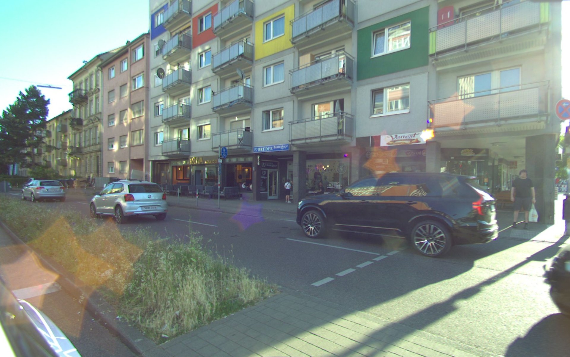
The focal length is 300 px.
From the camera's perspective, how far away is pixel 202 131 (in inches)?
935

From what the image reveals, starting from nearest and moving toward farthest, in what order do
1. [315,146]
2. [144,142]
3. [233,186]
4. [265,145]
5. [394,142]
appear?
[394,142]
[315,146]
[265,145]
[233,186]
[144,142]

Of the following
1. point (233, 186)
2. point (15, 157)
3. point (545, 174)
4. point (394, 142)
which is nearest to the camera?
point (545, 174)

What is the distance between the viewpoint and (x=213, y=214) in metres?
14.1

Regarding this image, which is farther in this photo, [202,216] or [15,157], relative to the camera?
[15,157]

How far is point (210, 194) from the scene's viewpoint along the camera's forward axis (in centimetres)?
2094

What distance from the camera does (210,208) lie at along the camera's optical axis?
1609cm

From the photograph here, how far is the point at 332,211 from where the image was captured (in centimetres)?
796

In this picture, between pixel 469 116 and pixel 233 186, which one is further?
pixel 233 186

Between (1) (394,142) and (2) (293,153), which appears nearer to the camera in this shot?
(1) (394,142)

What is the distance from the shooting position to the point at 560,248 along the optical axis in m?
7.23

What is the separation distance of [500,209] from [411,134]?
8203 millimetres

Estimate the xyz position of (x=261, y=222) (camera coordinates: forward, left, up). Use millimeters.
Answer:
(11126, 702, -1656)

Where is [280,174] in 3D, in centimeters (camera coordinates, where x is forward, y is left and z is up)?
(2174, -4, 24)

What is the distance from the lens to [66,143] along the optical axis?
49055mm

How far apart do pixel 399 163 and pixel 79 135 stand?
47.4 meters

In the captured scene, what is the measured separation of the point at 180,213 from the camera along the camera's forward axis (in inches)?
554

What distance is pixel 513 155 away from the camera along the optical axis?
1935 centimetres

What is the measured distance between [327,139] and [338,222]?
307 inches

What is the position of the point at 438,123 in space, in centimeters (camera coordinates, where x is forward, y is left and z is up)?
(1175, -625, 209)

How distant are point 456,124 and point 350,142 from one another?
4826 millimetres

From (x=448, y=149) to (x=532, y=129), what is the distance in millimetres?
4589

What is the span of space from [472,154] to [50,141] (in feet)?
225
